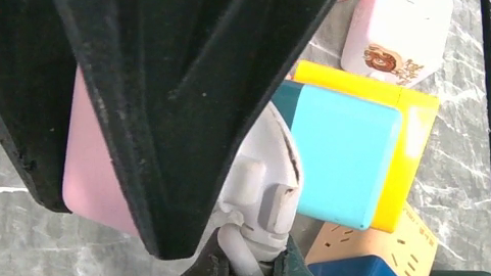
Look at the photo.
Operator: Sideways, where's the light blue socket strip compared to the fingertips? Report lengths in cm. Return JSON. Count right as positive.
Robot: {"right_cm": 2.6}
Operator: From the tips of the fingers, how far forward along the approach axis is the light blue socket strip? Report lengths in cm. Return JSON.
Robot: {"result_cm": 1.9}
